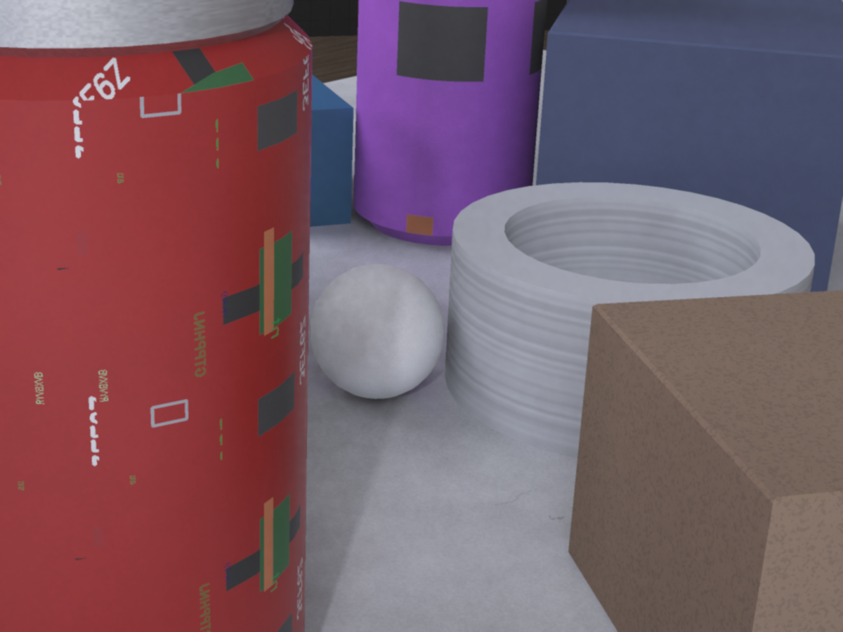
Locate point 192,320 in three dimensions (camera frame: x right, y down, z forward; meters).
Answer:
(-0.037, 0.001, 0.230)

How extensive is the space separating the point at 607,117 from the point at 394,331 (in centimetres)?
12.8

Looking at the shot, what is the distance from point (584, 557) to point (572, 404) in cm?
6.2

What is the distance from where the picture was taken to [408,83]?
1.707 ft

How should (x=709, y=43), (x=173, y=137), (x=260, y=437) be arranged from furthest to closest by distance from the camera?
(x=709, y=43), (x=260, y=437), (x=173, y=137)

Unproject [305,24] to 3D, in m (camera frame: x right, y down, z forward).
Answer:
(-0.333, -0.837, 4.050)

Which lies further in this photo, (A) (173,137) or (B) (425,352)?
(B) (425,352)

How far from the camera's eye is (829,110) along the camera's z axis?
462 mm

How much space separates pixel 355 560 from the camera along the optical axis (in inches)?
13.41

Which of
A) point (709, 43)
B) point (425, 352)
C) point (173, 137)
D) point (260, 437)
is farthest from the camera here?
point (709, 43)

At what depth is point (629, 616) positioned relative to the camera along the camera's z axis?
0.310 m

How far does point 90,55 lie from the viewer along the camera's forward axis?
211 millimetres

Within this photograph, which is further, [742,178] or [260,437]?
[742,178]

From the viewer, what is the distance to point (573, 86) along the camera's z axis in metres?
0.476

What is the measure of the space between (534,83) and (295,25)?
29.6cm

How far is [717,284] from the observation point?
0.388 m

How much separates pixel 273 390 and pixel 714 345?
10.3 centimetres

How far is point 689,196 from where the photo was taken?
1.513 ft

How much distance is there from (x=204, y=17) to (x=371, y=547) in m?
0.167

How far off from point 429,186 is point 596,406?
224mm

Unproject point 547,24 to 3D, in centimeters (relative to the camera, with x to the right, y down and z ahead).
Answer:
(38.4, -88.8, 430.0)

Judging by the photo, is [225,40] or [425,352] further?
[425,352]

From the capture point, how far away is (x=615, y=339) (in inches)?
12.15
